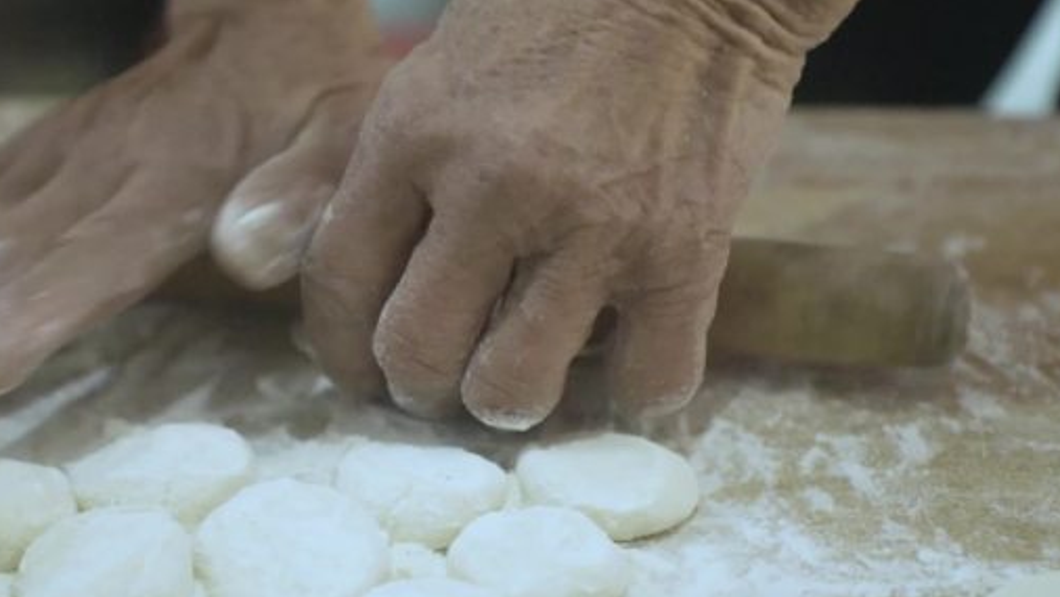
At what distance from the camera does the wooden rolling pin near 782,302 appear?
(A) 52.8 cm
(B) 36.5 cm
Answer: A
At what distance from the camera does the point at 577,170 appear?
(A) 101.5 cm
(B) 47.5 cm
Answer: B
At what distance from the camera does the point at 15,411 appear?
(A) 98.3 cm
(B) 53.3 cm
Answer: B
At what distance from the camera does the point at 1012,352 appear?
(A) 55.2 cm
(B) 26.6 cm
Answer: A
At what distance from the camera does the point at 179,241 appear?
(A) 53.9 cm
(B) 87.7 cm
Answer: A
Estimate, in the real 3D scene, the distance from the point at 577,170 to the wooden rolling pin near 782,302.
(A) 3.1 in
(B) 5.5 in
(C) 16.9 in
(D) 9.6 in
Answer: A
